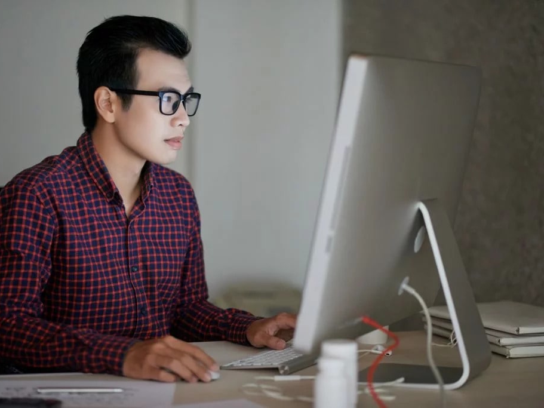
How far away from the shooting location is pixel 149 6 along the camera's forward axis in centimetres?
311

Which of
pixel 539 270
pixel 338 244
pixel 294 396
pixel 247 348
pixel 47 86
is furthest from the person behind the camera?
pixel 47 86

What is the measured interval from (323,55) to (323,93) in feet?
0.50

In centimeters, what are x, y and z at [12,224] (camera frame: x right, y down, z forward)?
(-51, 4, 153)

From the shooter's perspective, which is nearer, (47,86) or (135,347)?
(135,347)

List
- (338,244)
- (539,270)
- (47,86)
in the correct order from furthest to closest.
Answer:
(47,86) → (539,270) → (338,244)

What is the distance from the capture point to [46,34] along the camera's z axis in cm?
299

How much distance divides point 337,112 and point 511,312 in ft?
3.03

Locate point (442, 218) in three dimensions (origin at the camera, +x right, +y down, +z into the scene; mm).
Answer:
(290, 24, 1328)

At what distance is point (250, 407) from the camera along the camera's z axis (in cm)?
115

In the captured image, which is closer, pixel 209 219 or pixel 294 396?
pixel 294 396

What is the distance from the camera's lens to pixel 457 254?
4.44ft

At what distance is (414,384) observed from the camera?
129cm

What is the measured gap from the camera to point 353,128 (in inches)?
38.8

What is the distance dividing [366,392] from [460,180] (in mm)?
466

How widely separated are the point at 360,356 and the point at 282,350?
15 cm

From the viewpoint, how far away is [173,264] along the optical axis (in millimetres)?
1823

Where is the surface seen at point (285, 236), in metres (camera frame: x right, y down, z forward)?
(0.05, 0.13, 3.19)

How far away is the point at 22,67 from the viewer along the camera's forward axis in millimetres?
2961

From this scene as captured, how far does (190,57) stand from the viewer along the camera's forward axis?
311cm

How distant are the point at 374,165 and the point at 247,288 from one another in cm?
212

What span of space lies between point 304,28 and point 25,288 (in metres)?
1.93

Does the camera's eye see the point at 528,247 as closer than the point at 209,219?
Yes
